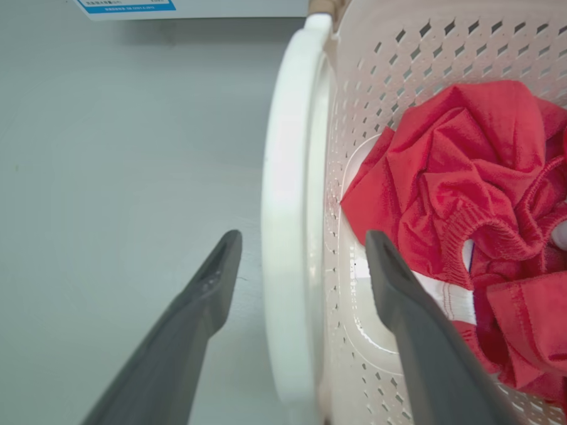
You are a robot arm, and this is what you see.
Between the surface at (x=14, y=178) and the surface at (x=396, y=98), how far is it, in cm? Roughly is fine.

~35 centimetres.

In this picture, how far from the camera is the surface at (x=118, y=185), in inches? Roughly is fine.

~11 inches.

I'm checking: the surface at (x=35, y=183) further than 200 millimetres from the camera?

Yes.

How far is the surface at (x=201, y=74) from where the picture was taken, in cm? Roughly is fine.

~31 centimetres.

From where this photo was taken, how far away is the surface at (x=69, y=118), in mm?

~308 millimetres.

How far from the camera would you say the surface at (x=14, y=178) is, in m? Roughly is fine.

~0.30 metres.

